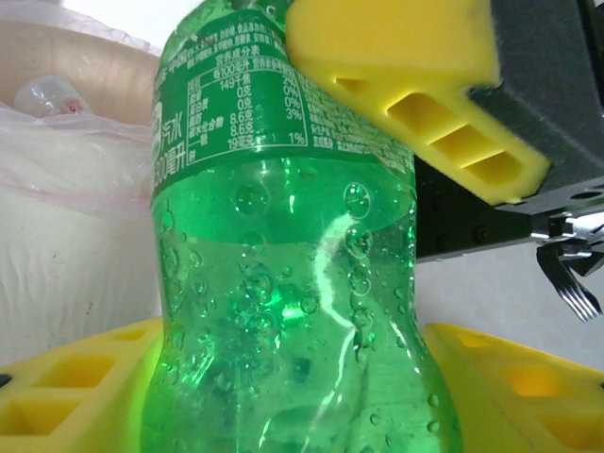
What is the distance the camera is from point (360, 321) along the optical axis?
0.063m

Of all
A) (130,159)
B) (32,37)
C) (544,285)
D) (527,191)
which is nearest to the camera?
(527,191)

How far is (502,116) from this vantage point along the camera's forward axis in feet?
0.210

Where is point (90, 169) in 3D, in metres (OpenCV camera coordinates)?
(-0.138, -0.036, 0.240)

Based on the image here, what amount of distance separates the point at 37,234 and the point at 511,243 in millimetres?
305

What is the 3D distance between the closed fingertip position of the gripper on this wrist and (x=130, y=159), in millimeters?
203

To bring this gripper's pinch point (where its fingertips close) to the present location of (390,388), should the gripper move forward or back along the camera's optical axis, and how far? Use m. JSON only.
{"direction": "back", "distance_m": 0.033}

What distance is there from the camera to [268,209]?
0.061 metres

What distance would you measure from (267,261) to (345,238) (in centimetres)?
1.4

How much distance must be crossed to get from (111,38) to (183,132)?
0.453 m

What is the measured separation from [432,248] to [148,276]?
299mm

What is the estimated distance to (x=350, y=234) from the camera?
0.065 metres

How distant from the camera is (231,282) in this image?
0.204ft

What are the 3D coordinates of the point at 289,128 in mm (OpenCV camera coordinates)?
(-2, -16, 63)

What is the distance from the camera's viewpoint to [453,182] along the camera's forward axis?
5.03 inches

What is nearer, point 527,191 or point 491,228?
point 527,191

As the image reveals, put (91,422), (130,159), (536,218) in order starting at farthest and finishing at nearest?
(130,159) → (536,218) → (91,422)

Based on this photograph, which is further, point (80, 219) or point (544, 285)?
point (544, 285)

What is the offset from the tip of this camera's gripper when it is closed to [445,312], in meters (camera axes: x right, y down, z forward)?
(0.268, 0.133, 0.587)

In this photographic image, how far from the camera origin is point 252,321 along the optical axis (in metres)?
0.060

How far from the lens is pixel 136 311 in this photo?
1.246 ft

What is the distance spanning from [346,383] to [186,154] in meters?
0.048

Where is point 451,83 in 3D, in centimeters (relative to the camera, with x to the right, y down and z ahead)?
(2.5, -2.4, 6.1)

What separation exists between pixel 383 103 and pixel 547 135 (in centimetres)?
2.9

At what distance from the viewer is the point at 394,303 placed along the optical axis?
0.067m

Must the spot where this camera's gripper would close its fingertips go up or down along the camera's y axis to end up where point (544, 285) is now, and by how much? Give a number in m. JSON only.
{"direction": "down", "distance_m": 0.065}

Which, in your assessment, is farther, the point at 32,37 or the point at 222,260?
the point at 32,37
